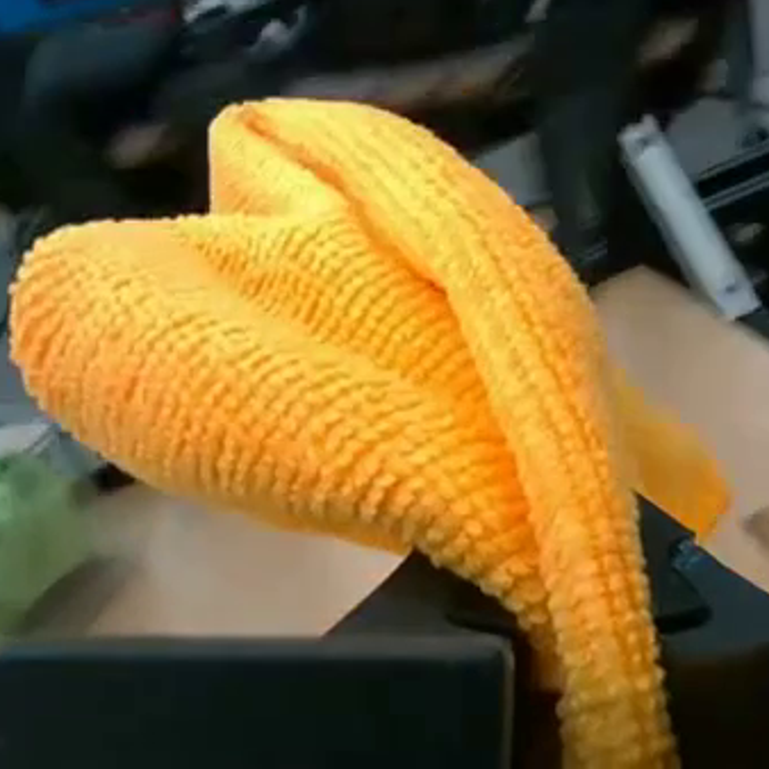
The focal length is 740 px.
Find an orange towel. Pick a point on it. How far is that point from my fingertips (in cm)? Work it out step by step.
Where the fingertips would meet: pixel (536, 496), depth ≈ 11.0 cm
Orange towel: pixel (317, 349), depth ≈ 8.0 cm
Ahead = object depth − fingertip depth = 8.0 − 11.0 = -3.0 cm
Right of the fingertips ≈ -2.6 cm
Down from the fingertips ≈ -2.1 cm
Straight-line distance = √(ahead² + right² + down²) = √((-3.0)² + (-2.6)² + (-2.1)²) = 4.5 cm
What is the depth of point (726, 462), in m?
0.356
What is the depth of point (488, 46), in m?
0.205
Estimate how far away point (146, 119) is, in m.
0.190
